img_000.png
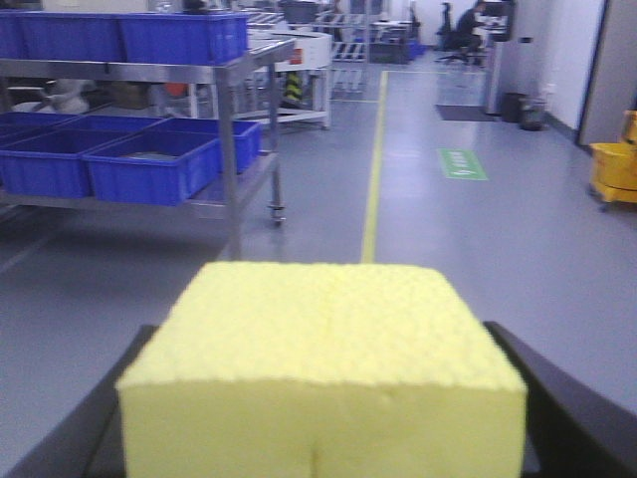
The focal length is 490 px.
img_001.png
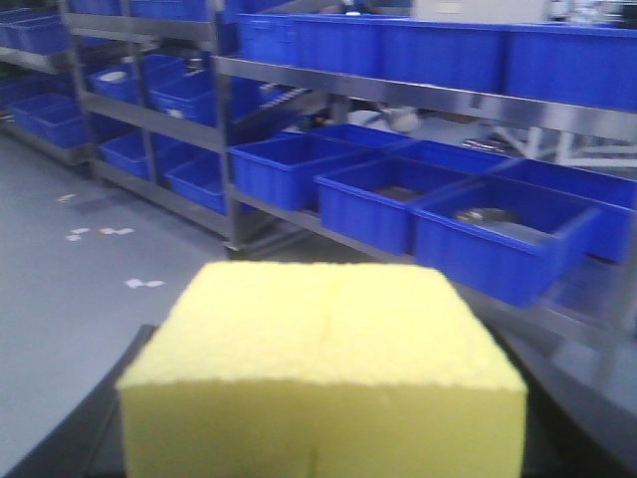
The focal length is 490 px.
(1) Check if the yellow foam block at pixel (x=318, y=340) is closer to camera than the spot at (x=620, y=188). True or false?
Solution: true
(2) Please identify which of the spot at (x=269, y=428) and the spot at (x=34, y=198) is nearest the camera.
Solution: the spot at (x=269, y=428)
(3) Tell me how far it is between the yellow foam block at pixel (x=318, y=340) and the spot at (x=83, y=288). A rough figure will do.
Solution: 207 centimetres
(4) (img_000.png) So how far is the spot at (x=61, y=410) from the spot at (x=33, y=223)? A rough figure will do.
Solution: 143 centimetres
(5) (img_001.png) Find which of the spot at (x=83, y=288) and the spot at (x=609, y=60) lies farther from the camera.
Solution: the spot at (x=83, y=288)
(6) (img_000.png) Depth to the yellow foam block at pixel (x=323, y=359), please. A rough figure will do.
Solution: 7 centimetres
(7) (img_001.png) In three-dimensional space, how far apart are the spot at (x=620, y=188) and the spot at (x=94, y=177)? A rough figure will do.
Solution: 281 centimetres
